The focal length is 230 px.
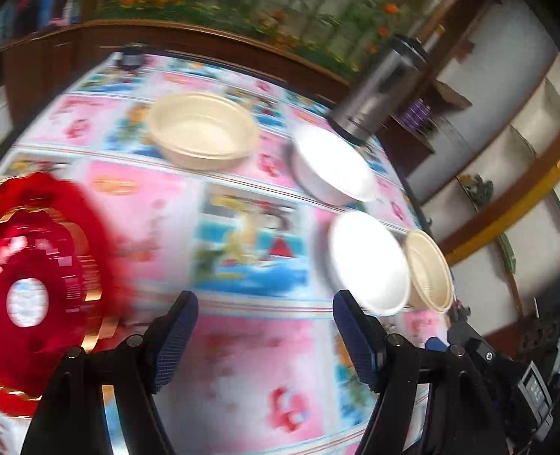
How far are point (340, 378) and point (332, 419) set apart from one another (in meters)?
0.046

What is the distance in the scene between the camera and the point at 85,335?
103 mm

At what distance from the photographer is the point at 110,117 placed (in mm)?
242

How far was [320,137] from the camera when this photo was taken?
35.9 cm

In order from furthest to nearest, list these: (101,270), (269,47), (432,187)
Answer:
(432,187) > (269,47) > (101,270)

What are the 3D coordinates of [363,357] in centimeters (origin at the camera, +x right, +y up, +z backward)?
(3.3, -4.9, -7.5)

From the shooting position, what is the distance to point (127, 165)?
0.218 m

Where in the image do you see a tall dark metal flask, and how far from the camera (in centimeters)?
(378, 87), 38.9 centimeters

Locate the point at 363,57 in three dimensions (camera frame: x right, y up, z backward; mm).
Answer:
(529, 1030, -1067)

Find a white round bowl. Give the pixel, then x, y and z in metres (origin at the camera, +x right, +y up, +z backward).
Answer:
[368,264], at (0.124, -0.051, -0.307)

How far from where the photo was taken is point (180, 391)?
0.135 meters

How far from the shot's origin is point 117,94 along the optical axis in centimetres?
27.2

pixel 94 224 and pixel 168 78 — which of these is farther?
pixel 168 78

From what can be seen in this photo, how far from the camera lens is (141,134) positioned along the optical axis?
0.825 feet

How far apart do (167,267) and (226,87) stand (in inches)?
15.85

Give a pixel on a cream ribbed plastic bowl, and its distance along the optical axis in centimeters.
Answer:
(429, 272), 36.2 centimeters

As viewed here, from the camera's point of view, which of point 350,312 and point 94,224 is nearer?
point 350,312

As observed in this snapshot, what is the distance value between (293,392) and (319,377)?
32 millimetres

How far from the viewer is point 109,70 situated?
299 millimetres

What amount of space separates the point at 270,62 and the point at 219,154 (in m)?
1.106
